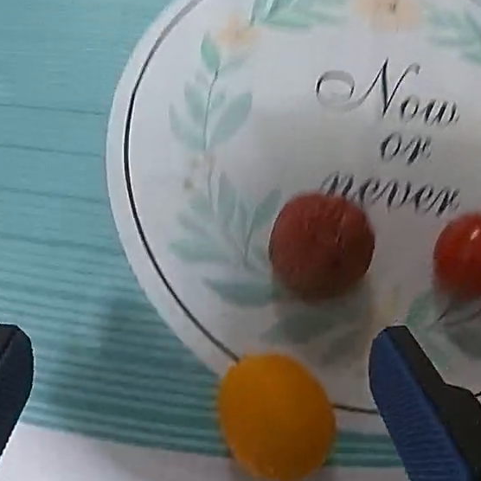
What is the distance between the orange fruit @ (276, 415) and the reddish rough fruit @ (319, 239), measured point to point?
4.9 centimetres
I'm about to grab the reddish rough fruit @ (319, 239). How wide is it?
3.0 centimetres
